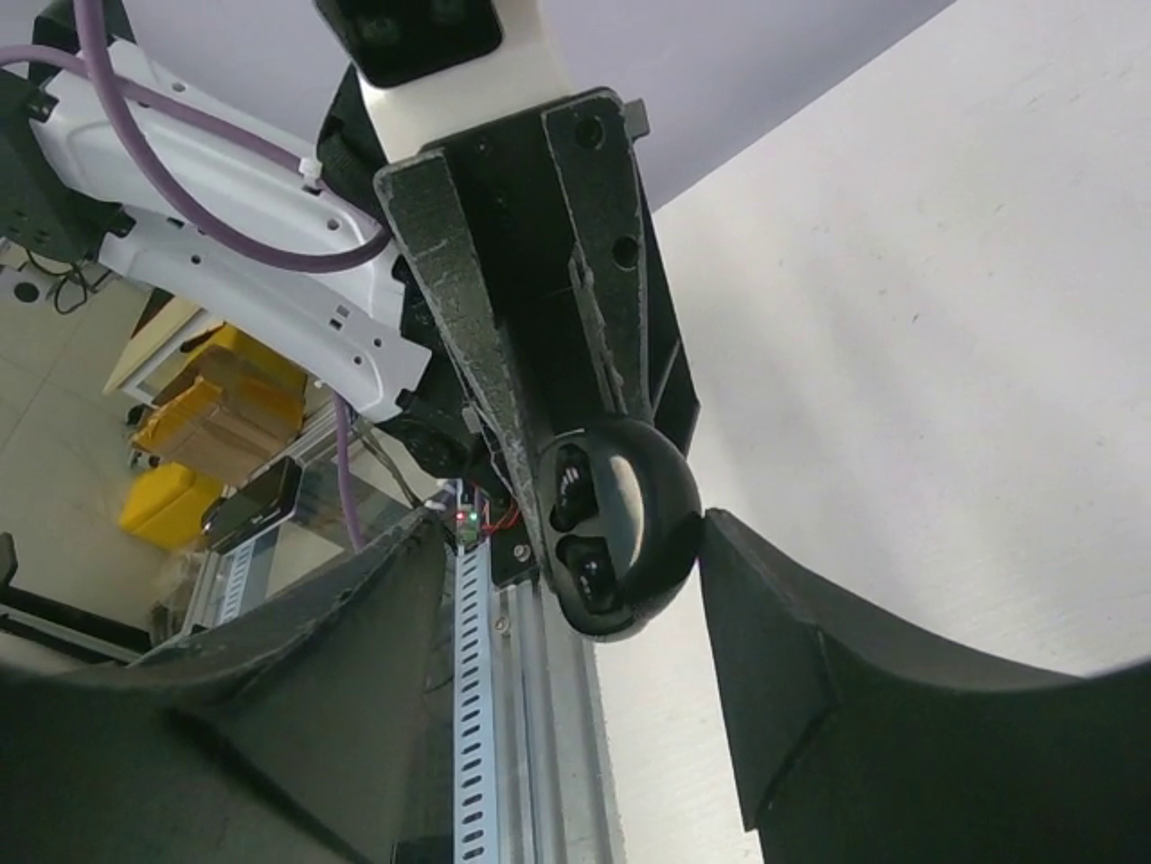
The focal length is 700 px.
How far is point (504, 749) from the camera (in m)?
0.460
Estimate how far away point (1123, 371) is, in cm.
34.8
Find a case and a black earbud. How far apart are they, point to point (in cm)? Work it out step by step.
Case: at (572, 542), depth ≈ 16.0 cm
Black earbud: at (572, 479), depth ≈ 15.8 cm
Offset in the image plane ≈ 1.4 cm
Depth offset = 16.0 − 15.8 = 0.2 cm
Distance = √(offset in the image plane² + depth offset²) = √(1.4² + 0.2²) = 1.4 cm
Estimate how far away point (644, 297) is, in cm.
18.9
